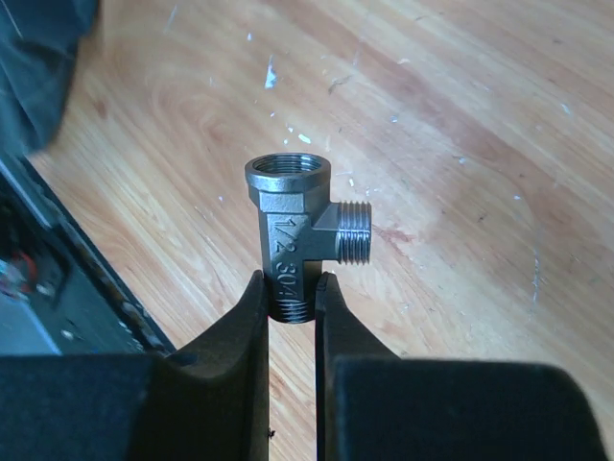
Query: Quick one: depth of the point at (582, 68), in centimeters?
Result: 16.0 cm
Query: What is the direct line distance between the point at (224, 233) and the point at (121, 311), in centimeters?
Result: 17.0 cm
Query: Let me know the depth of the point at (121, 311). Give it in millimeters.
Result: 386 mm
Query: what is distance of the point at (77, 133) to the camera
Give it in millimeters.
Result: 360 mm
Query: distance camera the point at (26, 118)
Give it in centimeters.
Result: 35.4 cm
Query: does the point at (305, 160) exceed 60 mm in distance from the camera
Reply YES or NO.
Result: YES
